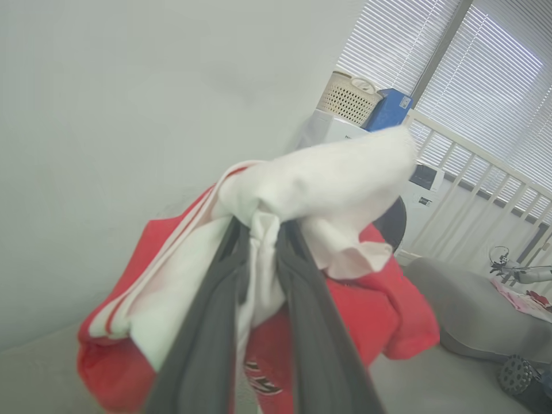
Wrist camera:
Estimate how far from the lens the spot at (38, 19) is.
Answer: 324 millimetres
How far is the spot at (61, 138) to the spot at (38, 359)?
Answer: 321 millimetres
i need the depth for the spot at (37, 356)
Answer: 380 millimetres
How far apart are the spot at (61, 380) and the spot at (49, 112) in real space, point to point?
Answer: 370 millimetres
Depth of the spot at (61, 380) from the viewer?
Answer: 361 millimetres
Kindly provide the distance between the spot at (37, 356) and the spot at (48, 135).
Answer: 317 millimetres
